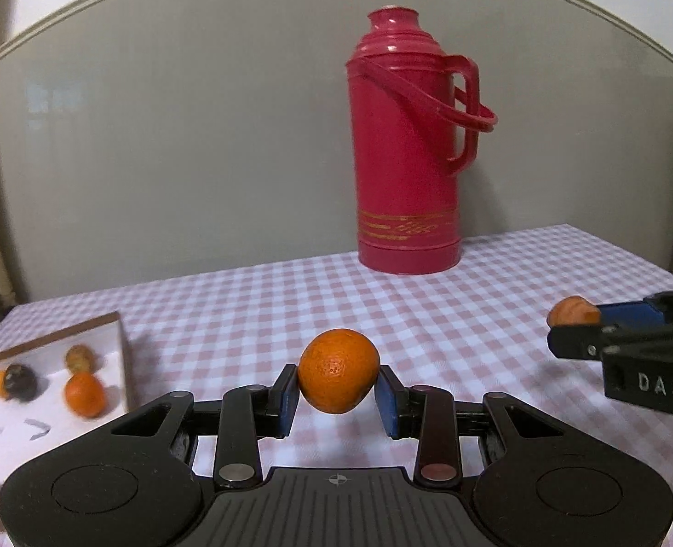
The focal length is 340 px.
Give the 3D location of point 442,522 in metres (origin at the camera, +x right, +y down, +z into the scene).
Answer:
(0.018, 0.042, 0.045)

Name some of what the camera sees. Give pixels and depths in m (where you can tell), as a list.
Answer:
- shallow box [124, 368]: 0.232 m
- dark fruit [20, 381]
- round orange [339, 370]: 0.130 m
- grey wall [177, 156]: 0.478 m
- pink-and-white checked tablecloth [430, 313]: 0.349 m
- tall red flask [407, 156]: 0.390 m

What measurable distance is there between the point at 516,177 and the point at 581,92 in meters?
0.290

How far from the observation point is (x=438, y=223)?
424mm

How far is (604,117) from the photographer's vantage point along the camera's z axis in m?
0.552

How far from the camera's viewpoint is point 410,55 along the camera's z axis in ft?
1.122

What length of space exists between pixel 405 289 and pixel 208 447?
0.937ft

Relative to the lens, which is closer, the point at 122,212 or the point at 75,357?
the point at 75,357

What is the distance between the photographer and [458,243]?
1.508 ft

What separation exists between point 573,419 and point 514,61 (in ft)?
2.005

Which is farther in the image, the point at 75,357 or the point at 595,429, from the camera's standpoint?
the point at 75,357

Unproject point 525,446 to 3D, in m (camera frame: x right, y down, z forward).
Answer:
(0.043, 0.039, 0.063)

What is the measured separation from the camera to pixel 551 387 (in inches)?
8.71

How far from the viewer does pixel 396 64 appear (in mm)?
347

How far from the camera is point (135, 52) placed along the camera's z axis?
400mm

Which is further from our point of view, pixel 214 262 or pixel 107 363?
pixel 214 262

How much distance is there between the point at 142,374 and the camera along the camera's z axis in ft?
0.922

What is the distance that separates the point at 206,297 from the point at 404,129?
1.063ft
